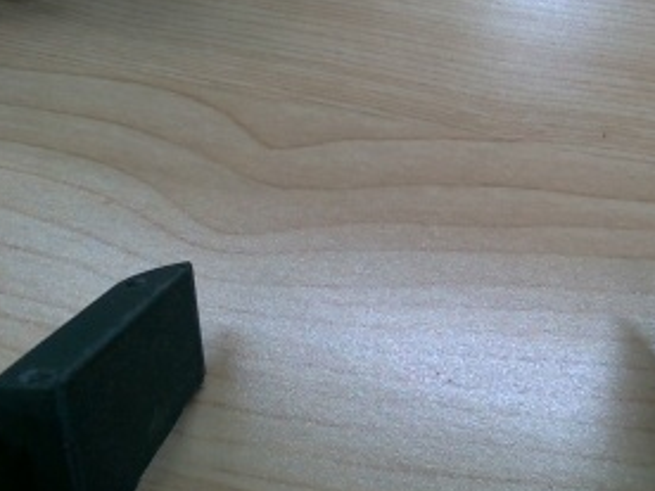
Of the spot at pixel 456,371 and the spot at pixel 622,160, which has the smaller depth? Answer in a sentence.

Of the two, the spot at pixel 456,371 and the spot at pixel 622,160, the one nearest the camera is the spot at pixel 456,371.

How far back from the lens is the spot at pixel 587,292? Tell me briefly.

The camera depth at the spot at pixel 587,292 is 12.9cm.

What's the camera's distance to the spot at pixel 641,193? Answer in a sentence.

In this image, the depth of the spot at pixel 641,193 is roughly 14.1cm.

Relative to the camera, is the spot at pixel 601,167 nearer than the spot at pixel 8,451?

no

